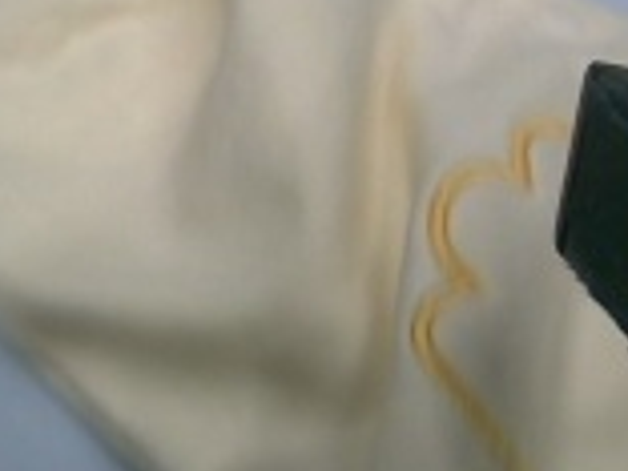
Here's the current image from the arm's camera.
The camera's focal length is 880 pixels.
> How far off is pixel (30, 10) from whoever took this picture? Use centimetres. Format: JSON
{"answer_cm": 19.6}
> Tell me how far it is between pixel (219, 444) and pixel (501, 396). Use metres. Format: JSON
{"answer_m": 0.047}
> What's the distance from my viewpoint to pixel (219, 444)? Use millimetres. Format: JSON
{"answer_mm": 153}
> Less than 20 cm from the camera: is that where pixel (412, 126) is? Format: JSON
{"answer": true}
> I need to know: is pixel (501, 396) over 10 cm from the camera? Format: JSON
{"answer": true}
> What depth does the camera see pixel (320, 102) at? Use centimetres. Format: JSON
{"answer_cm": 16.1}
